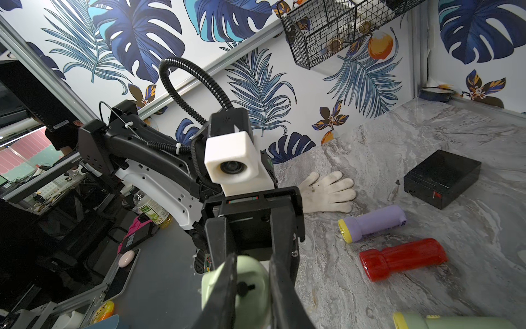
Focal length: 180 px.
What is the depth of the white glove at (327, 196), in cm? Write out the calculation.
Real size ≈ 10.2 cm
Edge pixels: (327, 175), (327, 211)
Size in pixels = 211 - 175 = 36 px
Depth = focal length · real size / size in pixels = 180 · 10.2 / 36 = 51.0 cm
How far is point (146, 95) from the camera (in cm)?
61.2
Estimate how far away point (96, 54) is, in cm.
54.7
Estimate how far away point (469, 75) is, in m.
0.52
